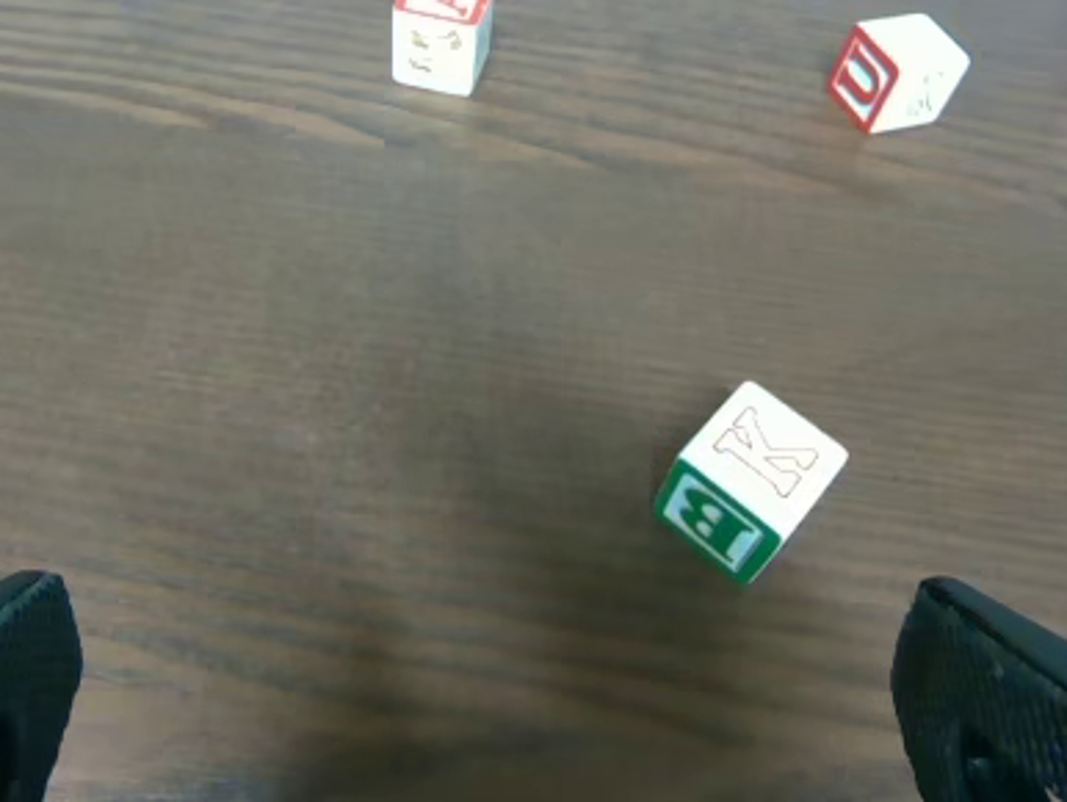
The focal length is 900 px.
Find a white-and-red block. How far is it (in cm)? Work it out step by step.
Position in the image: (899, 70)
Edge pixels: (854, 30), (938, 115)
Apparent size = √((938 − 854)² + (115 − 30)²) = 120 px
Real size ≈ 4.5 cm
Distance from the camera = focal length × real size ÷ apparent size = 900 × 4.5 ÷ 120 = 33.8 cm
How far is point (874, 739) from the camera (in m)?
0.199
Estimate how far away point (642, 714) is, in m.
0.199
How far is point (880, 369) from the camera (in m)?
0.265
